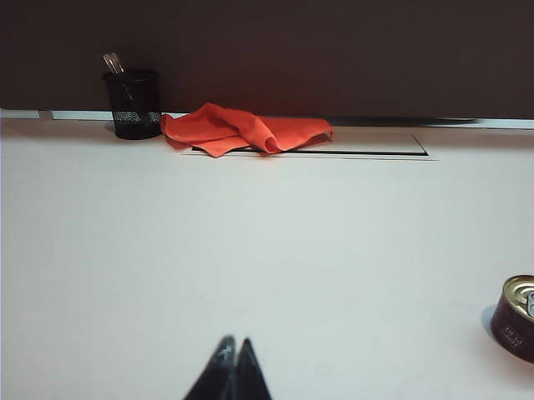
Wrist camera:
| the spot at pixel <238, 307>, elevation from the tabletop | 0.0 cm |
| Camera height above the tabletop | 23.4 cm |
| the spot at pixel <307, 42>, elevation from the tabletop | 14.9 cm |
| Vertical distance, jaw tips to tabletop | 15.4 cm |
